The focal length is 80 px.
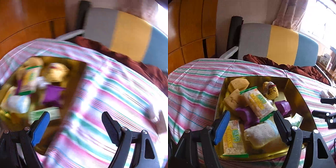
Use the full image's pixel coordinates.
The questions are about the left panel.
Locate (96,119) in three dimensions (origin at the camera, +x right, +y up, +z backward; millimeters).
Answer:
(36, -92, -194)

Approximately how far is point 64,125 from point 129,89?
0.846 ft

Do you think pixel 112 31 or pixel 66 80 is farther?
pixel 112 31

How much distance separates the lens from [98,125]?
0.183 m

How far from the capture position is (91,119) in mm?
193

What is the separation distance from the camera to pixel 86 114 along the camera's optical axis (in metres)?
0.203

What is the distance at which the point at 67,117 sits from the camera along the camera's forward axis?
0.626 ft

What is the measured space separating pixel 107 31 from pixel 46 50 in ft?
2.213

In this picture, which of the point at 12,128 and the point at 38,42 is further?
the point at 38,42

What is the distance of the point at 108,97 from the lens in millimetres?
240

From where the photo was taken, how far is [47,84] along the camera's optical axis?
0.233m

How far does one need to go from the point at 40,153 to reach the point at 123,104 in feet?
0.935

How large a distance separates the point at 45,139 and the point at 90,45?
55.7cm

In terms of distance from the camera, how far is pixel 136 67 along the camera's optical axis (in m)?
0.353

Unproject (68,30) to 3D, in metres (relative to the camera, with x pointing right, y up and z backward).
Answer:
(-0.241, 0.963, -1.175)

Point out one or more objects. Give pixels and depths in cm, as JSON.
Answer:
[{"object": "green box", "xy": [54, 113], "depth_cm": 16.4}, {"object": "striped tablecloth", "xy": [103, 103], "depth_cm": 22.5}]

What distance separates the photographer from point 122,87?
27.0 cm

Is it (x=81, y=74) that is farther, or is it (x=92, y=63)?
(x=92, y=63)
